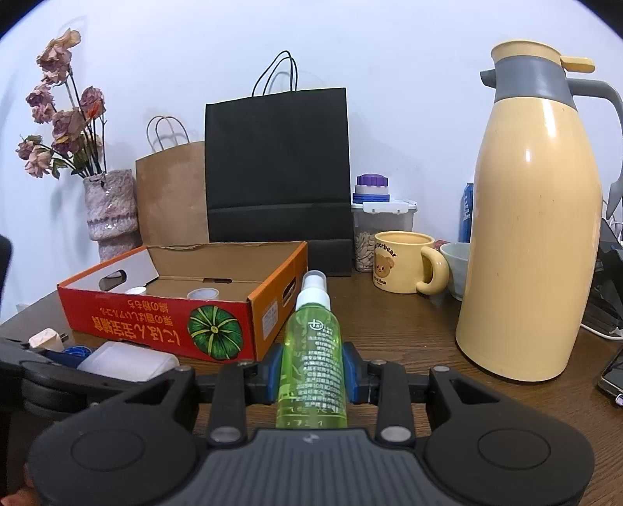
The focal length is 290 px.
How far off is point (504, 164) from whoever took this picture? -> ~7.3 in
How far off is point (508, 485) from whoever took this picture? -> ~1.3 in
How far off is point (514, 394) from whoever took this picture? -> ~7.7 in
How far off is point (147, 285) from whoever took this picture? -> ~19.3 in
How far off is point (519, 363) from whoever took this picture? -> ~7.9 in
How far off is point (159, 451) from whoever took this picture? -> ~1.8 in
